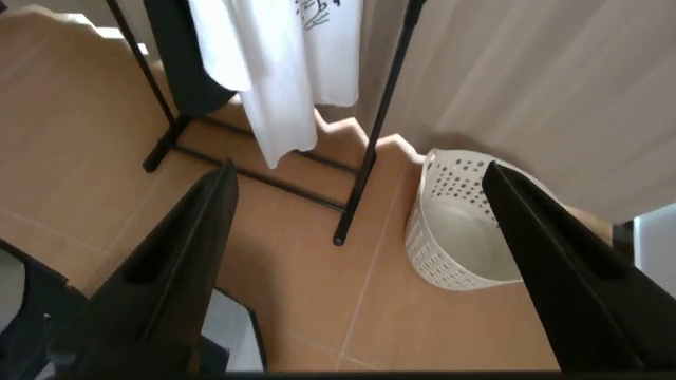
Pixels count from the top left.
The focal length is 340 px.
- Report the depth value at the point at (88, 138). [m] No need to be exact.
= 1.26
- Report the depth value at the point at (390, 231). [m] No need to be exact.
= 1.20
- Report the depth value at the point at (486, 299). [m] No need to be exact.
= 1.13
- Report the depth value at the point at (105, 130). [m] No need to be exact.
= 1.28
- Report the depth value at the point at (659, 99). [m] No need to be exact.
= 0.81
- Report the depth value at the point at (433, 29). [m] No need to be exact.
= 0.88
